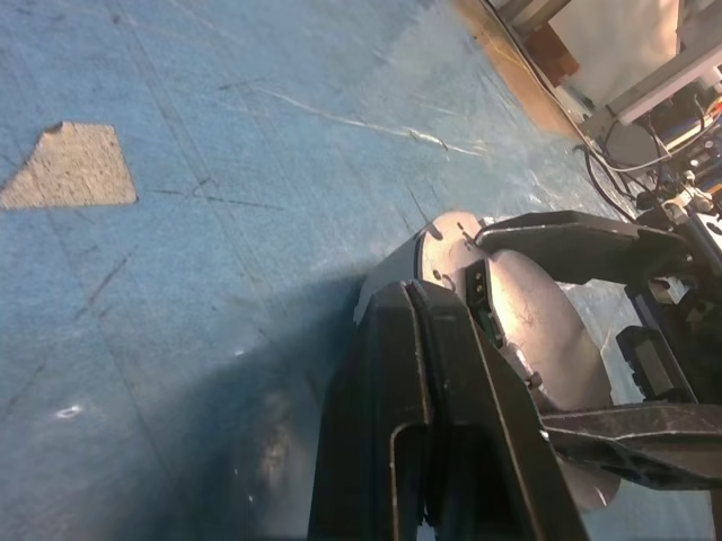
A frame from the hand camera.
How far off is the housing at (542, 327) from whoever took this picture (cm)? 12.7 centimeters.
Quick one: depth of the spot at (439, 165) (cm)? 26.1 centimeters.
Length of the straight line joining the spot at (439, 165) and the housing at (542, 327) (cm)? 15.6 centimeters.
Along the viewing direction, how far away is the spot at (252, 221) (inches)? 5.2 inches.
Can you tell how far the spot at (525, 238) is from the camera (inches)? 5.5 inches.
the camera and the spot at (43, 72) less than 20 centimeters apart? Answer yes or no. Yes.
